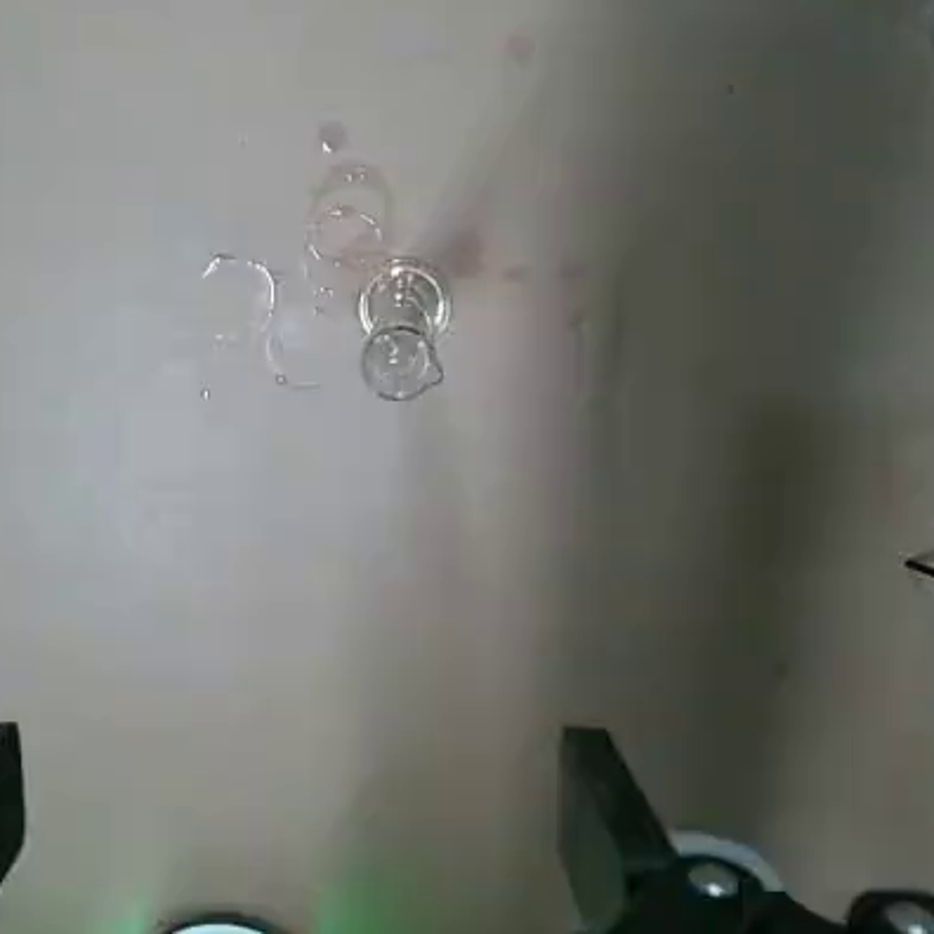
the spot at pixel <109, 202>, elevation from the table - 0.0 cm
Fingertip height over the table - 45.9 cm
